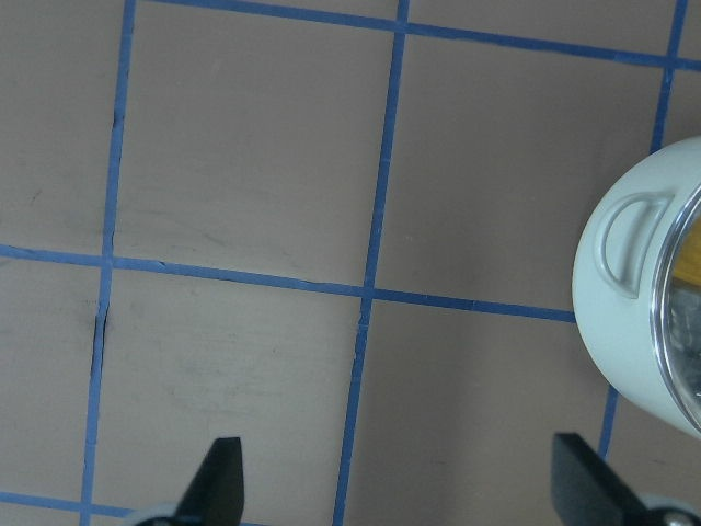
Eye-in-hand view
Prompt: What tool-frame translation puts the tip on the pot handle at (655,202)?
Response: To get to the pot handle at (655,202): 19.9 cm to the right, 8.1 cm up and 20.2 cm forward.

